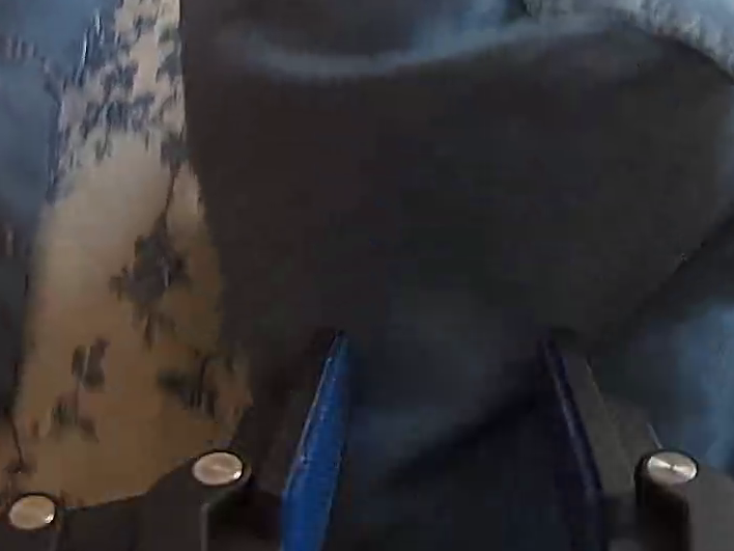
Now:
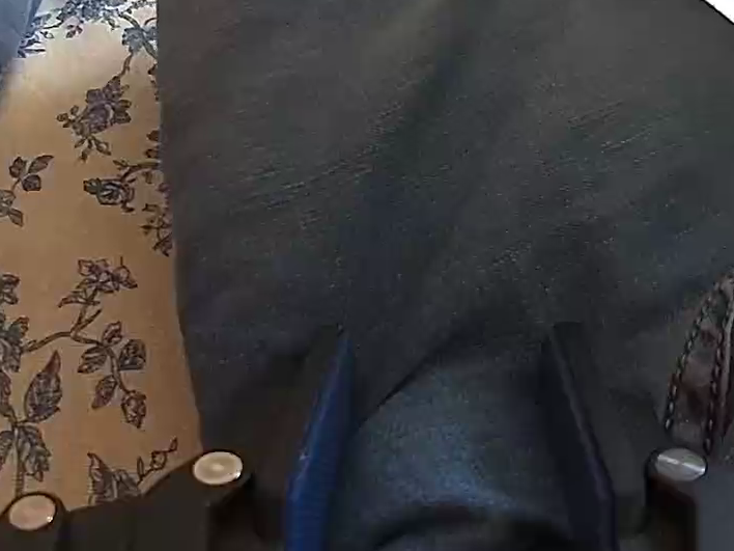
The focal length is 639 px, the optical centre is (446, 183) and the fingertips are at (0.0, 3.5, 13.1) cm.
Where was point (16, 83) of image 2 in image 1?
[52, 241]
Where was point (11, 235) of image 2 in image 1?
[89, 455]
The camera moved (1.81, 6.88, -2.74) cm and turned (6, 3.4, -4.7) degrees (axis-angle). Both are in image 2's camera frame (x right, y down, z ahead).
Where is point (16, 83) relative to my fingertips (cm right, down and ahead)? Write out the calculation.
Same point in image 1: (52, 241)
Lens distortion: too large to triangulate
Estimated depth ≈ 21.3 cm
Right of the camera ≈ -17.4 cm
Down from the camera ≈ -4.1 cm
Offset = (right, down, depth) − fingertips = (-17.4, -4.1, 21.3) − (0.0, 3.5, 13.1) = (-17.4, -7.6, 8.2) cm
Between the fingers? no
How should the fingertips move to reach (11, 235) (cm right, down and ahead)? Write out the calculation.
Same point in image 1: (89, 455)
Lens distortion: too large to triangulate
Estimated depth ≈ 16.2 cm
Right of the camera ≈ -13.3 cm
Down from the camera ≈ 1.6 cm
Offset = (right, down, depth) − fingertips = (-13.3, 1.6, 16.2) − (0.0, 3.5, 13.1) = (-13.3, -1.9, 3.1) cm
Between the fingers? no
